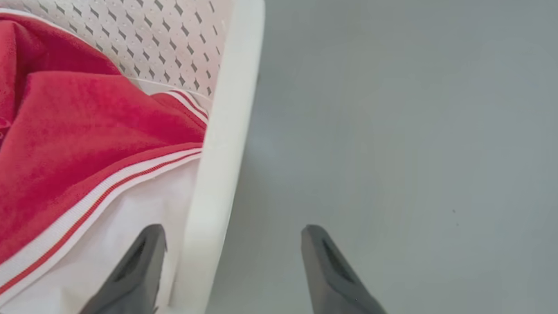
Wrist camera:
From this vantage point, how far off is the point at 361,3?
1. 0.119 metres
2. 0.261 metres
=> 2.
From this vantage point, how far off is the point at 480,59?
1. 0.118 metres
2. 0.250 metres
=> 2.
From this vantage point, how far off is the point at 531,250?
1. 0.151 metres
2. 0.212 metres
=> 2.
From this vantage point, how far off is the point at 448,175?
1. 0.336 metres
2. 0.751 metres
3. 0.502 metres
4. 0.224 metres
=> 4.
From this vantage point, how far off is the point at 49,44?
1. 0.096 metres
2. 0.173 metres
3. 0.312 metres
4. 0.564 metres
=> 2.
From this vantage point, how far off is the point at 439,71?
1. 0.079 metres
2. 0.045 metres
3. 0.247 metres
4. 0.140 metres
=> 3.
